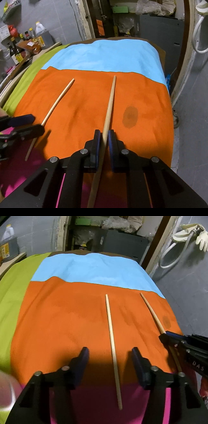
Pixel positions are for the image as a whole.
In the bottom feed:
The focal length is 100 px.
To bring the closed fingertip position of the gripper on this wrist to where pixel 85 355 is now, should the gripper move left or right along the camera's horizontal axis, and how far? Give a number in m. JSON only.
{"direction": "left", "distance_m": 0.028}

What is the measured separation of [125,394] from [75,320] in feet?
0.42

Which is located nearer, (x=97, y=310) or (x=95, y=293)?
(x=97, y=310)

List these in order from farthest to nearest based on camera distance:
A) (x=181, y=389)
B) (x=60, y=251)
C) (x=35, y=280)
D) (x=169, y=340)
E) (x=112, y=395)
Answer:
1. (x=60, y=251)
2. (x=35, y=280)
3. (x=169, y=340)
4. (x=112, y=395)
5. (x=181, y=389)

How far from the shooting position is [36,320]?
126 mm

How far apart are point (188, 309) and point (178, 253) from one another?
448 mm

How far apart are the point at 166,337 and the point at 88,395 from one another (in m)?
0.15

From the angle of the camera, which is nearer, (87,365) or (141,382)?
(141,382)

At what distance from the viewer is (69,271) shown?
0.20 metres

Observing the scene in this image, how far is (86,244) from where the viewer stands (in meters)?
1.16

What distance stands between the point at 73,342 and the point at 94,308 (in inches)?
2.65

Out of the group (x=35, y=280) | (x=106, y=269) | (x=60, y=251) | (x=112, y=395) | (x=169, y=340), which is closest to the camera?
(x=112, y=395)

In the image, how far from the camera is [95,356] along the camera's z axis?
12.2cm

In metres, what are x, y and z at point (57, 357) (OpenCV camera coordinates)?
(-0.059, 0.046, 0.109)

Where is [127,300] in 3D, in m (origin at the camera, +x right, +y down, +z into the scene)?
(0.048, -0.039, 0.193)

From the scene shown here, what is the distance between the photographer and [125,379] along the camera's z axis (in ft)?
0.36

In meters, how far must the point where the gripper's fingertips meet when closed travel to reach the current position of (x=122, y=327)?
0.04

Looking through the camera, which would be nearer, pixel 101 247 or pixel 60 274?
pixel 60 274

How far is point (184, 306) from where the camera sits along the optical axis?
53.6cm

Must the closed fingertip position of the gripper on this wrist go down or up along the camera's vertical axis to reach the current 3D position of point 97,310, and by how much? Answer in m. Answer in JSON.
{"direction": "up", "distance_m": 0.055}

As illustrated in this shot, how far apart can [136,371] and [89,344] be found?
0.231 feet

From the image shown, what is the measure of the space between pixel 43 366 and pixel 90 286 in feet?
0.54

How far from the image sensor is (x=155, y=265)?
635 mm

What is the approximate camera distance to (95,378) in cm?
10.5

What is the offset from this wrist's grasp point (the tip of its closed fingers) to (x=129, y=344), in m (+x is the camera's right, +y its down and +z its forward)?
(0.031, -0.004, 0.011)

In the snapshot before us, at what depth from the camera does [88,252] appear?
29.4 centimetres

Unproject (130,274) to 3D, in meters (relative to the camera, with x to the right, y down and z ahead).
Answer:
(0.075, -0.131, 0.250)
